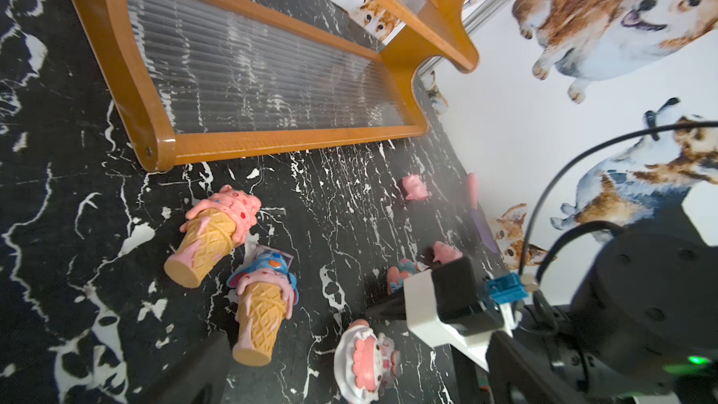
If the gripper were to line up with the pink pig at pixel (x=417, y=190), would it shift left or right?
right
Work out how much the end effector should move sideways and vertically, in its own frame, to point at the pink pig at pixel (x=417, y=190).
right 92 millimetres; down 100 millimetres
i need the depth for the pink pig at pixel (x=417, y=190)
427 millimetres
